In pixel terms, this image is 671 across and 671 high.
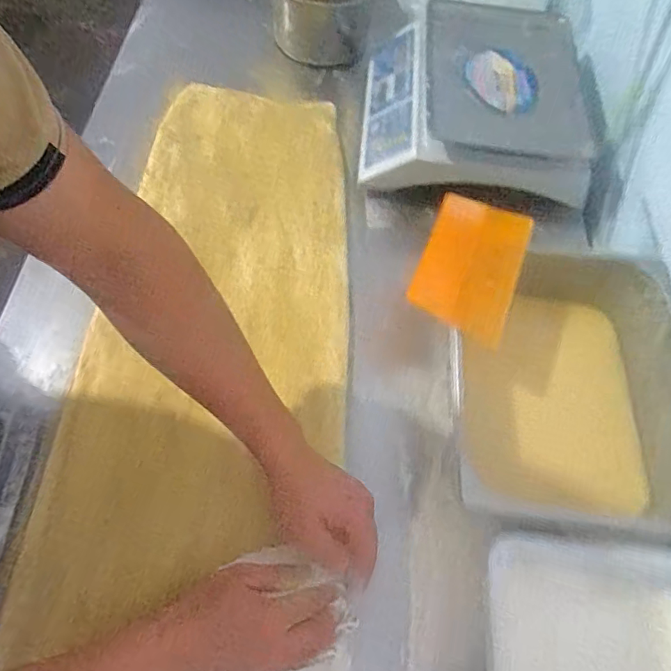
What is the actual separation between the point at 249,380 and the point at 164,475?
0.559 ft

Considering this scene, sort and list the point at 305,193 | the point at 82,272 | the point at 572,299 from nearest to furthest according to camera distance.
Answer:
the point at 82,272, the point at 572,299, the point at 305,193

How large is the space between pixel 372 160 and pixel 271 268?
230 mm

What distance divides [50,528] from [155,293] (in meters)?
0.29

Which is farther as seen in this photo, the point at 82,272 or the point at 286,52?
the point at 286,52

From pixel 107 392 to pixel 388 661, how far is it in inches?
16.29

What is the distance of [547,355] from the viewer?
63.4 centimetres

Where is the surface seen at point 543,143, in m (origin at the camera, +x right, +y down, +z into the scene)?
(0.277, -0.258, 0.682)

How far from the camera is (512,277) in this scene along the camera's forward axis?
0.59 meters

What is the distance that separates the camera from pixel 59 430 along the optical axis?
547 millimetres

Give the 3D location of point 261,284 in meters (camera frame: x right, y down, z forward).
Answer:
(-0.099, -0.068, 0.663)

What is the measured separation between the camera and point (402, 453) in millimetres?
591

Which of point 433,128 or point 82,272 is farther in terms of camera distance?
point 433,128

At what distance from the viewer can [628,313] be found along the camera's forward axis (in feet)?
2.11

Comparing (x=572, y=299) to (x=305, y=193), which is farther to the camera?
(x=305, y=193)

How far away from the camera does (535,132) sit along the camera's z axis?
694 mm

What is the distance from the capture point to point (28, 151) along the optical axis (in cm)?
27.7

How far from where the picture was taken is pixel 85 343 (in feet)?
2.04

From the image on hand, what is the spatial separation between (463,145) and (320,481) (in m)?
0.49

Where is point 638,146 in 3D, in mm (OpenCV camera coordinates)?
(454, -286, 773)

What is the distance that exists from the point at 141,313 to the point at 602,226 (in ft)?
2.19

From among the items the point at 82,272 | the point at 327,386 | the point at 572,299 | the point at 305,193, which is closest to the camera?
the point at 82,272

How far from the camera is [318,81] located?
92.7 cm
